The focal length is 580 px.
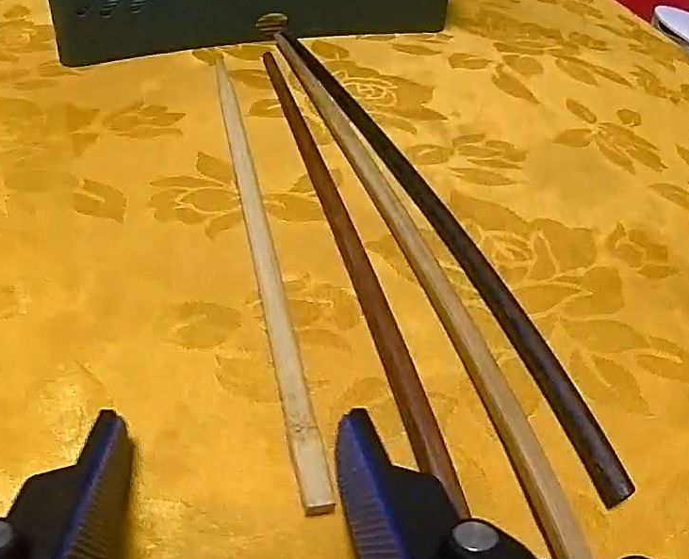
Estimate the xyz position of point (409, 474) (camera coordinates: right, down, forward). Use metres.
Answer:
(0.012, 0.033, 0.096)

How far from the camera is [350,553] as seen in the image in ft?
0.37

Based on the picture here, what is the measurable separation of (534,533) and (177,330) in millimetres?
102

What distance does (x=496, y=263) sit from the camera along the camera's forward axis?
0.18 m

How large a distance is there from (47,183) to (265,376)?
0.11 m

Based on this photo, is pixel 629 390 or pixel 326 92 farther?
pixel 326 92

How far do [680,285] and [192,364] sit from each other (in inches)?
6.61

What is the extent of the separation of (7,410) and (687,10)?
0.87 m

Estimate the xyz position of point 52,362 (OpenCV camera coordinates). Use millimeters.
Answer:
(-72, 21, 131)

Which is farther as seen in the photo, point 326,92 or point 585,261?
point 326,92

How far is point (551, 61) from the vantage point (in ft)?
0.97

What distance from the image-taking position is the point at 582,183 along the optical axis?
218 mm

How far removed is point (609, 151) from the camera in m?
0.24

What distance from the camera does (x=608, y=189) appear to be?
8.59 inches

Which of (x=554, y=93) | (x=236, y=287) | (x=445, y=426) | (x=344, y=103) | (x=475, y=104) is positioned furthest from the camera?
(x=554, y=93)

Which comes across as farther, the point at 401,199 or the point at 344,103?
the point at 344,103

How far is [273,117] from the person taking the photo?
218mm

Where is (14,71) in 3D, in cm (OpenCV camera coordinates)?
(-15.2, -10.1, 23.0)

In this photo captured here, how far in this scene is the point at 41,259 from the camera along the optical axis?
15.4 centimetres

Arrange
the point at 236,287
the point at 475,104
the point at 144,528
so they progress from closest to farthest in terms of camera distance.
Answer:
the point at 144,528
the point at 236,287
the point at 475,104

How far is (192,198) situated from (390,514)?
12.6 centimetres

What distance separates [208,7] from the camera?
24.4 cm
